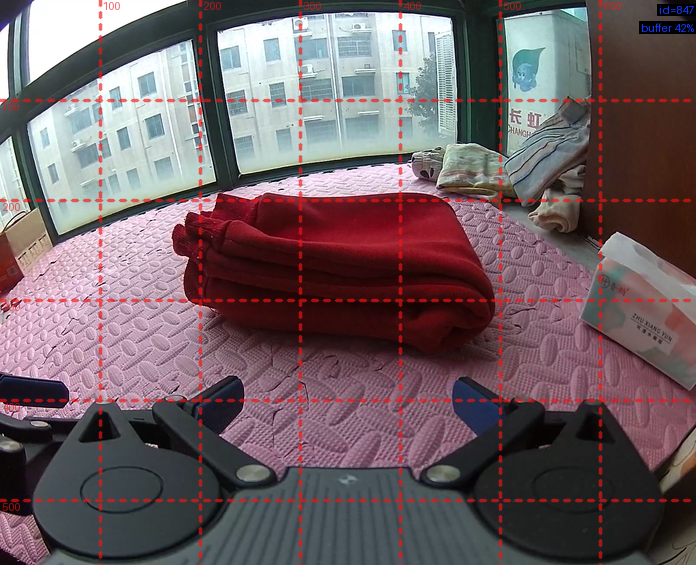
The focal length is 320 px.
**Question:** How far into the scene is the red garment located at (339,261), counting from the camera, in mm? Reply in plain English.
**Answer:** Looking through the camera, the red garment located at (339,261) is about 204 mm away.

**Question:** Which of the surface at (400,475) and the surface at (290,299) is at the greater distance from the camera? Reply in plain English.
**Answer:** Comparing how far the surface at (400,475) and the surface at (290,299) are from the camera, the farther is the surface at (290,299).

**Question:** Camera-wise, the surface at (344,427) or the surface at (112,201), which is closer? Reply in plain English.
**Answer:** Between the surface at (344,427) and the surface at (112,201), the one that comes first in depth is the surface at (344,427).

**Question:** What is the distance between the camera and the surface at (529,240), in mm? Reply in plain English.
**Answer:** The estimated depth of the surface at (529,240) from the camera is 332 mm.

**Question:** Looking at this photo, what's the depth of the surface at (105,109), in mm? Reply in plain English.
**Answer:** The range from the camera to the surface at (105,109) is 517 mm.

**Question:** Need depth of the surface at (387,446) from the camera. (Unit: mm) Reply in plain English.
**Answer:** The scene depth at the surface at (387,446) is 158 mm.

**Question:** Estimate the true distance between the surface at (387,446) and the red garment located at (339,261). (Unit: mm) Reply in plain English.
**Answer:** Straight-line distance, the surface at (387,446) to the red garment located at (339,261): 115 mm.

